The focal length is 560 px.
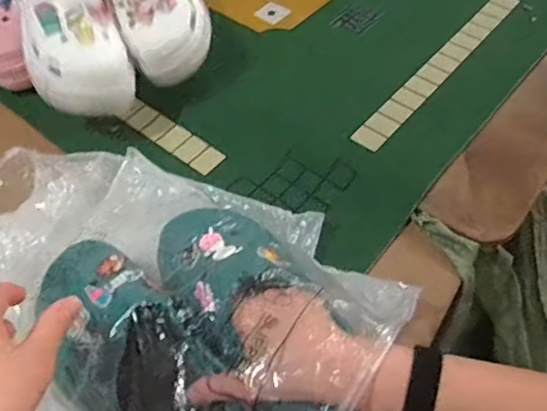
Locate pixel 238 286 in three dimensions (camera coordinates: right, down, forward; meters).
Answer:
(-0.027, 0.066, 0.461)

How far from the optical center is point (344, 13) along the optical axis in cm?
89.0

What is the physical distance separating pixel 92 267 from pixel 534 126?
1.803 ft

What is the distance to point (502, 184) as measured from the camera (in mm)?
648

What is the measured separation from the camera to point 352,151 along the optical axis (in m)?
0.706

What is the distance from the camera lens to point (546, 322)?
0.843 metres

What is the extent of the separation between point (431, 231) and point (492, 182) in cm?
10.5

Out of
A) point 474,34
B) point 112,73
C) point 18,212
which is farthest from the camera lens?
point 474,34

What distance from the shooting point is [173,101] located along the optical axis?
0.776m

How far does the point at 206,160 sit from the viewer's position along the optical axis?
739 mm

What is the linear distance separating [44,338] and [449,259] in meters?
0.417

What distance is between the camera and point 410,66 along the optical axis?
2.610 feet

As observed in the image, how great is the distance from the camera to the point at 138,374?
45.1 centimetres

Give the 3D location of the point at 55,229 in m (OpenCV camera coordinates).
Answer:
(-0.228, 0.025, 0.609)

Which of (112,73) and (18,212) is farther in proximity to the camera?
(112,73)

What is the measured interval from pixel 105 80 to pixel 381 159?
13.70 inches

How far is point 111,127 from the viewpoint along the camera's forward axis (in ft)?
2.564

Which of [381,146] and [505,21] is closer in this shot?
[381,146]

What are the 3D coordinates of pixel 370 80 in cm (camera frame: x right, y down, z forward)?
(14.2, -18.2, 79.4)

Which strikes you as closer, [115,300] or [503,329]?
[115,300]

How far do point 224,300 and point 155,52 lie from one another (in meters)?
0.376

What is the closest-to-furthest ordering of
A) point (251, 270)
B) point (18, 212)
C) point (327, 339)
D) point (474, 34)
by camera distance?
point (327, 339)
point (251, 270)
point (18, 212)
point (474, 34)

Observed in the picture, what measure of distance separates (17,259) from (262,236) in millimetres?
259
